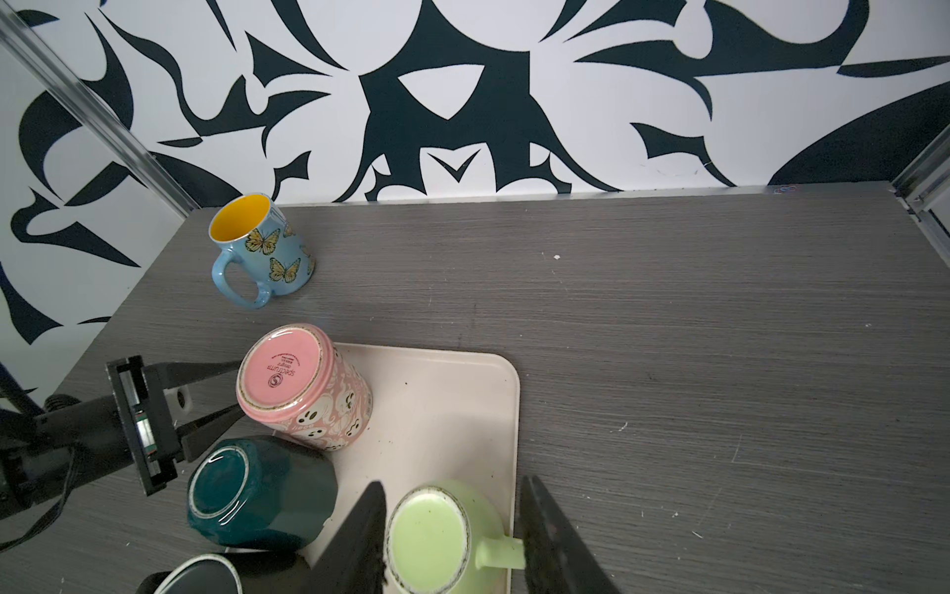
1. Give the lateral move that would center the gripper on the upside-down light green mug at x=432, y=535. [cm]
1.2 cm left
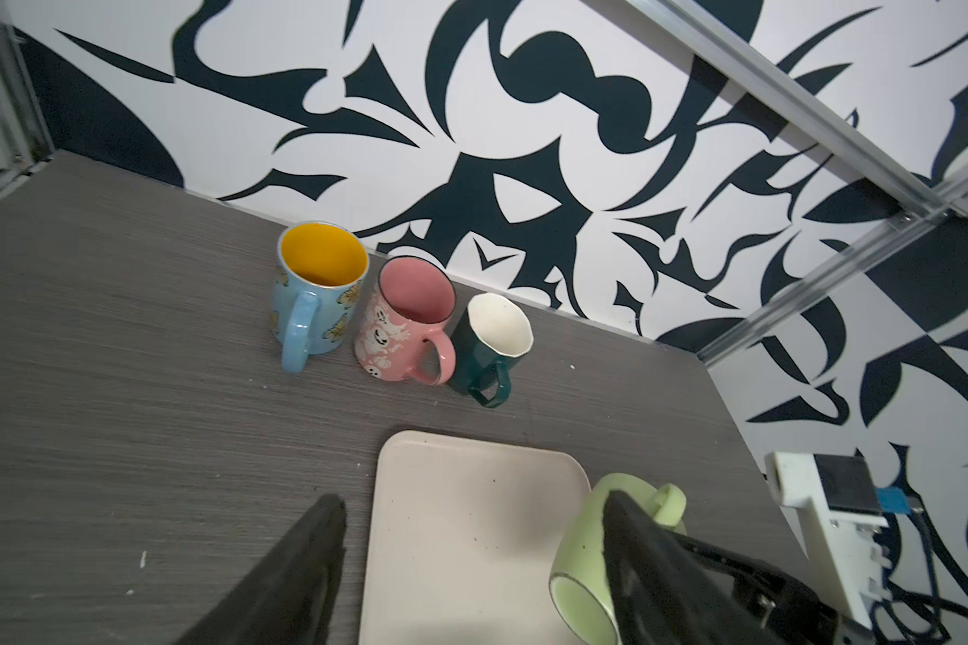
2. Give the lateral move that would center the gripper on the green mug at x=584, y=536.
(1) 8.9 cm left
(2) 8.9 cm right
2
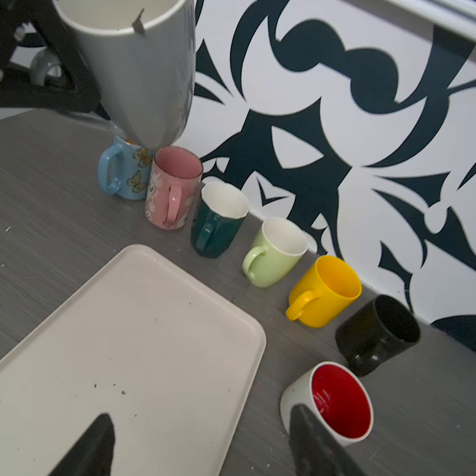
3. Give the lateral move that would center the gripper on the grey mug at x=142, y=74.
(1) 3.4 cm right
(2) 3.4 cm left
2
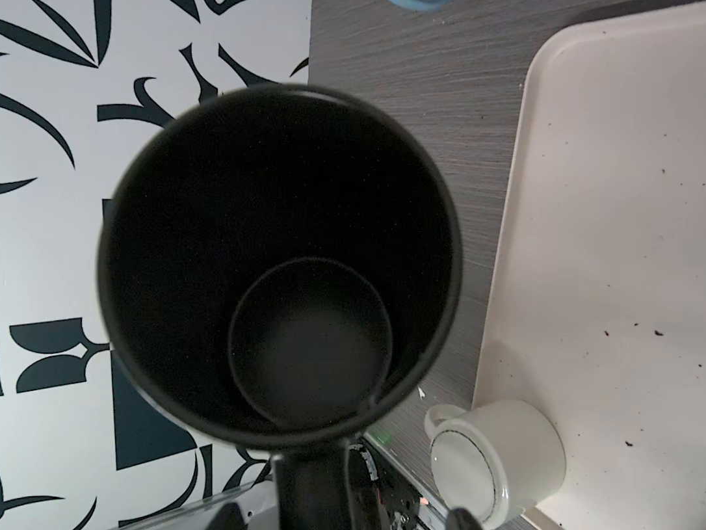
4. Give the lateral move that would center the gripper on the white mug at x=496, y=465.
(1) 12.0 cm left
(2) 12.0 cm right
2
